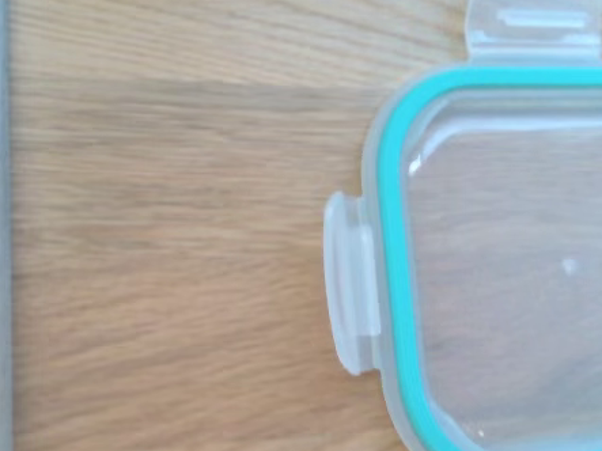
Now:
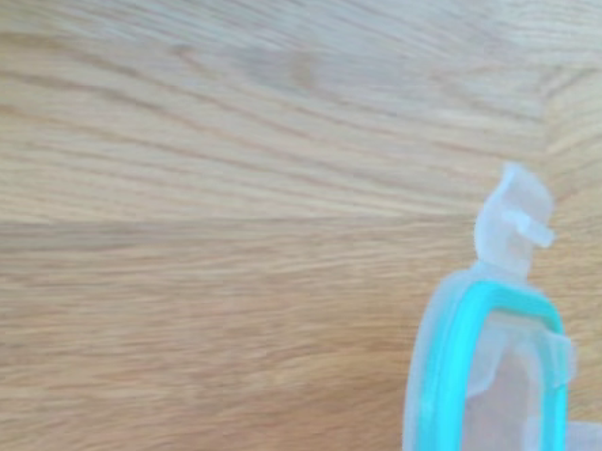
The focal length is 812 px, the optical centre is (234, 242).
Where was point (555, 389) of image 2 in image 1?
out of view
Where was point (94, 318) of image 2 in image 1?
[288, 172]
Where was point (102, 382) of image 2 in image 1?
[296, 229]
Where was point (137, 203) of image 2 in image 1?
[324, 71]
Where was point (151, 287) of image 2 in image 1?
[337, 147]
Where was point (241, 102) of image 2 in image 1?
out of view
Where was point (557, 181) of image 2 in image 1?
out of view
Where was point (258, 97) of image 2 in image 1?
out of view
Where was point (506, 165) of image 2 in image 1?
out of view
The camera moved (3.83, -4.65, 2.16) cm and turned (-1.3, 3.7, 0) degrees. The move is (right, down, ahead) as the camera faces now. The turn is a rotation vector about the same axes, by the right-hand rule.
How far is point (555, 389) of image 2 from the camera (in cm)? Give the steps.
In image 1: out of view, so can't triangulate
Estimated depth ≈ 26.2 cm
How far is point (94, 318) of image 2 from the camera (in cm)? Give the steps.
In image 1: (288, 172)
Lens distortion: small
Without the rotation = (288, 172) rotated by (1.3, -3.7, 0) degrees = (236, 154)
Shift in y = 154 − 318 = -164 px
Pixels from centre = 154 − 242 = -88 px
Depth = (focal length × move down − pixels from centre × move ahead) / shift = (812 × (-4.65) − (-88) × 2.16) / (-164) = (-3775.8 − (-190.08)) / (-164) = -3585.72 / (-164) = 21.9 cm
